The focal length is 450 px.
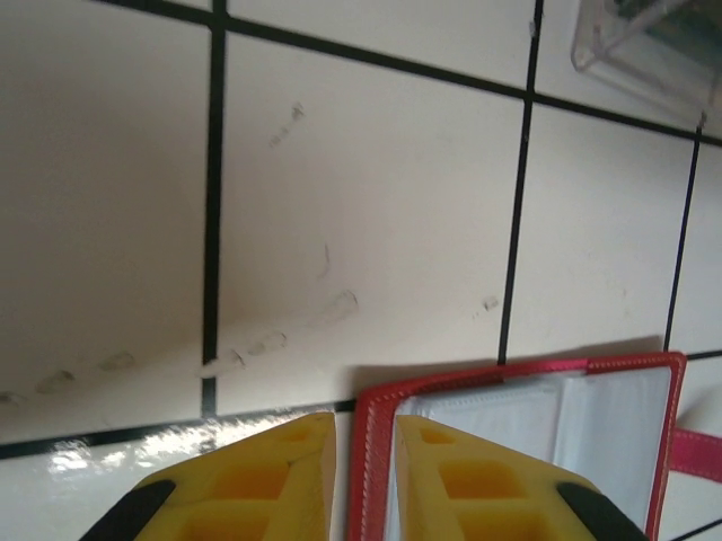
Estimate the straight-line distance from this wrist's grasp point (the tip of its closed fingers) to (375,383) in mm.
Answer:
43

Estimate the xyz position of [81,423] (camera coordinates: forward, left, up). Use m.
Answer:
(0.103, 0.065, -0.035)

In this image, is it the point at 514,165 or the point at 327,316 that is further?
the point at 514,165

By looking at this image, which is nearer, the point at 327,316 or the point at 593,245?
the point at 327,316

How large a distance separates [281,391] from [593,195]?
13.4 centimetres

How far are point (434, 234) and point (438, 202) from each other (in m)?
0.010

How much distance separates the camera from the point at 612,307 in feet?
0.595

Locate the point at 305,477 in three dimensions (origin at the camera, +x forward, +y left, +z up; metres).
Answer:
(0.065, 0.008, -0.030)

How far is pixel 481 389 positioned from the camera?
146 millimetres

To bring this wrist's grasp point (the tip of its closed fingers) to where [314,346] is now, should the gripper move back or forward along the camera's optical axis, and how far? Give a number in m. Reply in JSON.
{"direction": "forward", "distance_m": 0.033}

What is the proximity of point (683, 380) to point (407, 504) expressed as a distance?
18.4 centimetres

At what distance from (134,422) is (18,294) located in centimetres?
3.9

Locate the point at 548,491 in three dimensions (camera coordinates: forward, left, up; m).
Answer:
(0.061, -0.026, -0.030)

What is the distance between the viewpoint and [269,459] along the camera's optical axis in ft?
0.231

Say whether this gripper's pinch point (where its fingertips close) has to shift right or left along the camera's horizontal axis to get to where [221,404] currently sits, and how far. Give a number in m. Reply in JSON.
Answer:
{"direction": "left", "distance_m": 0.038}

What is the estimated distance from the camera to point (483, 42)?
137 mm

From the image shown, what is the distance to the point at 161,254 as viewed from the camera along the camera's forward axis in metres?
0.106

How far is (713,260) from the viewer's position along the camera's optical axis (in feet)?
0.687

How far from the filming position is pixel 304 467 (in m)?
0.068

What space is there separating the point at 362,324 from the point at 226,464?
6.8 centimetres

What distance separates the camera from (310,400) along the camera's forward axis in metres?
0.128

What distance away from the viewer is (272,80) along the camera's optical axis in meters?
0.111

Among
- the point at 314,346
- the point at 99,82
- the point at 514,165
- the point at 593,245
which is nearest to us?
the point at 99,82

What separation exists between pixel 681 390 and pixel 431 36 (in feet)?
0.664

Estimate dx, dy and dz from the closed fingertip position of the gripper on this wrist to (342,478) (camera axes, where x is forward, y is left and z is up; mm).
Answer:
(43, 6, -29)

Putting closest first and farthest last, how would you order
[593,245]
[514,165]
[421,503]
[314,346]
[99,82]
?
[421,503] → [99,82] → [314,346] → [514,165] → [593,245]
